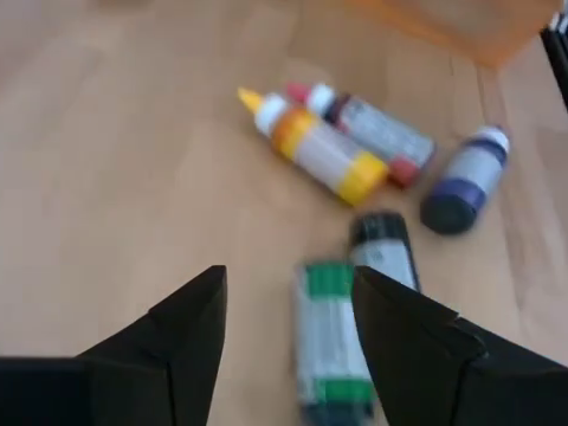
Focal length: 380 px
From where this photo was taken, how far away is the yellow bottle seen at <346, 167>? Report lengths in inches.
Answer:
The range from the camera to the yellow bottle seen at <346, 167> is 10 inches.
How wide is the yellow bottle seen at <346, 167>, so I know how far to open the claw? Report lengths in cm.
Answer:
The true width of the yellow bottle seen at <346, 167> is 3 centimetres.
